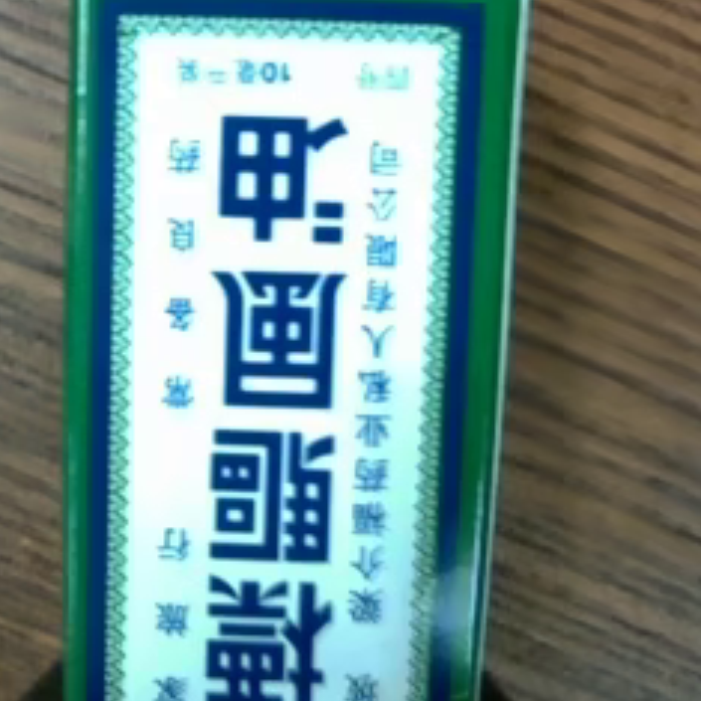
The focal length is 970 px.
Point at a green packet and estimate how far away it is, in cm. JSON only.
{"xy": [293, 76], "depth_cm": 6.7}
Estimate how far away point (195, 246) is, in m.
0.069
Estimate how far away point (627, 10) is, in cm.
9.4
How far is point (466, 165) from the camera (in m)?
0.068
